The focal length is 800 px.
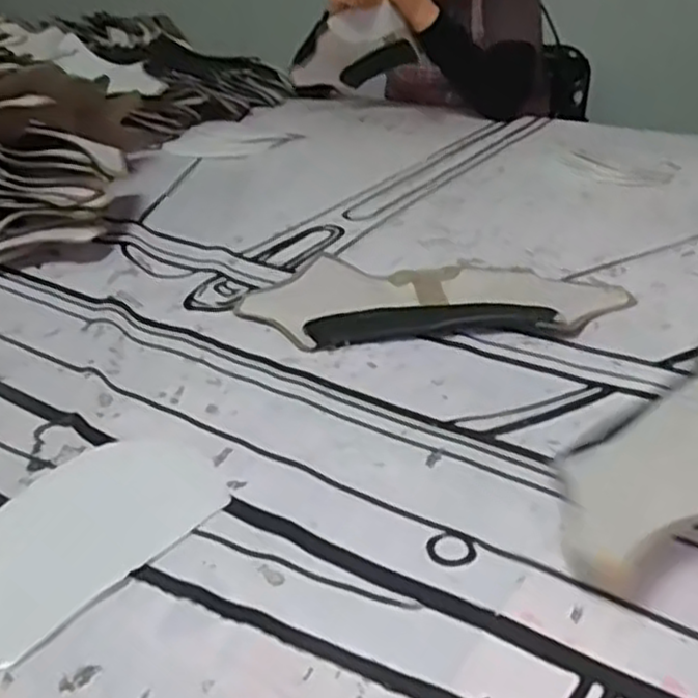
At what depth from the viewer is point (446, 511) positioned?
1.779 feet

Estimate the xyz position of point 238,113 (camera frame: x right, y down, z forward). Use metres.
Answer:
(-0.199, -0.421, 1.414)

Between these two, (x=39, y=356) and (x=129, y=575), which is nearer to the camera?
(x=129, y=575)

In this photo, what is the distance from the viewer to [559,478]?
529 mm

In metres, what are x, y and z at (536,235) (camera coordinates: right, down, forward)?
(0.211, -0.127, 0.900)

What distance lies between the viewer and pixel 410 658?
0.444 metres

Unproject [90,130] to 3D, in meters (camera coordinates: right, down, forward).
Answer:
(-0.384, -0.325, 1.174)

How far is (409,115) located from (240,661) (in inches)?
42.58

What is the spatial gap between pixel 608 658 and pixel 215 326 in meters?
0.464

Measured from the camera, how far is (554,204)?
968 millimetres

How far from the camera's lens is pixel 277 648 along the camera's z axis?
457 mm

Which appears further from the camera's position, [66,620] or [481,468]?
[481,468]

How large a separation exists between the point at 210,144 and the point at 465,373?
76.7 cm

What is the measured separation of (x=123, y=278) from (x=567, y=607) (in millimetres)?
588

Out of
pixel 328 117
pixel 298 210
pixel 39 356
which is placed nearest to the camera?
pixel 39 356

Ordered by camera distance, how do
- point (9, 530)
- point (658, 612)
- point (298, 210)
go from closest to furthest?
point (658, 612), point (9, 530), point (298, 210)

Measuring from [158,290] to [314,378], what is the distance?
0.234 m

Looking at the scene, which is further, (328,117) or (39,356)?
(328,117)

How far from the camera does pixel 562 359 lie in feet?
2.304

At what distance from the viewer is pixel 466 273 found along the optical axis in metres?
0.817

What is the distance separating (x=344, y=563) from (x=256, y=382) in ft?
0.732

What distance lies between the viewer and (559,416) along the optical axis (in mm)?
622

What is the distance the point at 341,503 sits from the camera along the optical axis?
0.561 meters
